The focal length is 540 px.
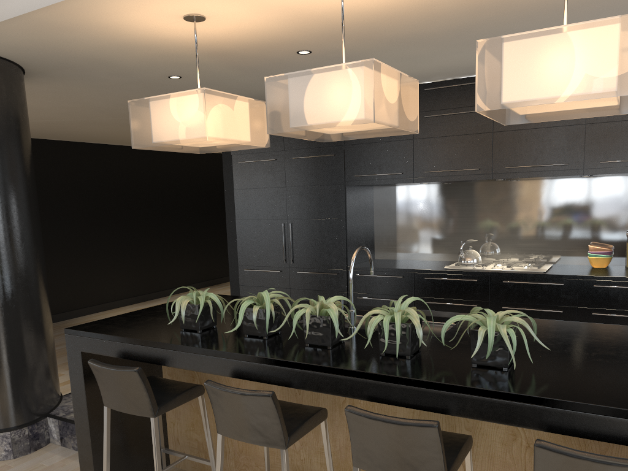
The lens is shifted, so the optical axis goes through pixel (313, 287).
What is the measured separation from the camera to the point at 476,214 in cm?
551

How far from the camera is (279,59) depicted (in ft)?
12.8

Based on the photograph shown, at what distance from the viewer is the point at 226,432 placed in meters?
2.46

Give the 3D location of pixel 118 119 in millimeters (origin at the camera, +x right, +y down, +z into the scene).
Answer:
(-2310, -1981, 6382)

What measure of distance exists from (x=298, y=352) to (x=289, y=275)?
359cm

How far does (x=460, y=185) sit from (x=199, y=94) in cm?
354

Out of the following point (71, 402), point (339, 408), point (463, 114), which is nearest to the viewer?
point (339, 408)

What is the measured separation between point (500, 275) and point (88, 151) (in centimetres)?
680

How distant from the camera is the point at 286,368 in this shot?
2300 mm

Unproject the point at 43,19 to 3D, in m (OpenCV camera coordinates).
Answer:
(-1.45, -1.44, 2.90)

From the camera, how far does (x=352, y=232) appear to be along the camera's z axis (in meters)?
5.64

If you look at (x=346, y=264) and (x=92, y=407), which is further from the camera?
(x=346, y=264)

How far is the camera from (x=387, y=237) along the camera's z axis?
6.04 metres

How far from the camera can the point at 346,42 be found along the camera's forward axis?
3.54 metres

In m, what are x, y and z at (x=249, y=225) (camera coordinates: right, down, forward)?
(-0.73, -0.70, 6.12)

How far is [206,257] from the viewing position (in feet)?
36.7

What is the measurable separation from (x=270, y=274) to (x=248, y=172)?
1162 mm

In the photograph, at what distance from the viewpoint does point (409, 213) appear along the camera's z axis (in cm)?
587

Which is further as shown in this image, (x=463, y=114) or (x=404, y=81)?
(x=463, y=114)

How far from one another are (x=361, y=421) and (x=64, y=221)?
761cm

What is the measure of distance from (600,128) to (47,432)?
4834 millimetres

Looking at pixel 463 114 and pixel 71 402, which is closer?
pixel 71 402

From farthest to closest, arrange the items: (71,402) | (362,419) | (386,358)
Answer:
(71,402) → (386,358) → (362,419)
